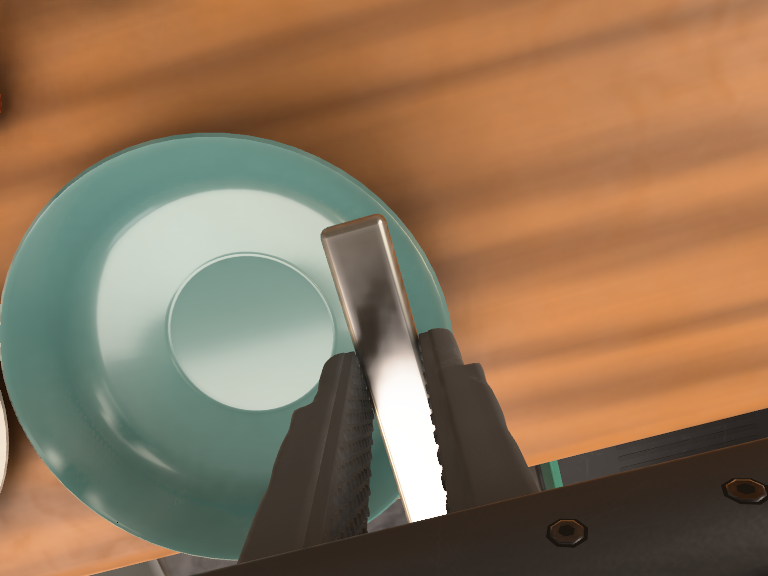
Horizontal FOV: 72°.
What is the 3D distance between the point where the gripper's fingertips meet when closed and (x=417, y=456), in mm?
31

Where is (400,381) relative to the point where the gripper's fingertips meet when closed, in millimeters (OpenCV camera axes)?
(2, 2, -3)

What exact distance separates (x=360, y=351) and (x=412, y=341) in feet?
0.058

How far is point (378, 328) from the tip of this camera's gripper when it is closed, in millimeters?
19

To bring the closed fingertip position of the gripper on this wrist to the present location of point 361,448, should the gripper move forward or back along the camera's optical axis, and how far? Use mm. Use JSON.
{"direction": "back", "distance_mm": 39}

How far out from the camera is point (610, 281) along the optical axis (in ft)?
1.002

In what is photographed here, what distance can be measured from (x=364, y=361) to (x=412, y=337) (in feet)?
0.059

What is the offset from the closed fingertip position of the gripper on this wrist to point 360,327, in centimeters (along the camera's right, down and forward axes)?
(-1.2, -1.6, -0.7)

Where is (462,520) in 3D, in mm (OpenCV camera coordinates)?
(10, 30, 69)

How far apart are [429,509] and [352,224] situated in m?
0.106

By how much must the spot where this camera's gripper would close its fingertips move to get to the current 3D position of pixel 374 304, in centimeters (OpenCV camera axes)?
(-0.7, -2.4, -0.9)

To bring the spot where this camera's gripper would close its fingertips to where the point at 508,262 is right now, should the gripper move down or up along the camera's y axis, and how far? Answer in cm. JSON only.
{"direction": "up", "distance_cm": 4.4}

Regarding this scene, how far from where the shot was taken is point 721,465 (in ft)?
0.216

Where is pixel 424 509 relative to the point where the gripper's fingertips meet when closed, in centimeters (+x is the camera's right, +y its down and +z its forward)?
(1.1, 5.0, 0.8)

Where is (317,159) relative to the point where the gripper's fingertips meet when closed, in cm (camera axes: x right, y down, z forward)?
(-3.3, -8.6, 5.1)

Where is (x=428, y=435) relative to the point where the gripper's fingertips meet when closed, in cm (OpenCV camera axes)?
(1.2, 2.2, 0.1)

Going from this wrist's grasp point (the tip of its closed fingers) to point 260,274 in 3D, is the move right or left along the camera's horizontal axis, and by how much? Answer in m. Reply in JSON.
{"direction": "left", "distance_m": 0.073}

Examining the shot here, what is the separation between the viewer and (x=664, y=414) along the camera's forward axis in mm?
325

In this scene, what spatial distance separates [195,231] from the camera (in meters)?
0.285

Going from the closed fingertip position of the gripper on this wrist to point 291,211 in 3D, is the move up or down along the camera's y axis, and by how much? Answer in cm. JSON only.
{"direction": "up", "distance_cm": 6.9}
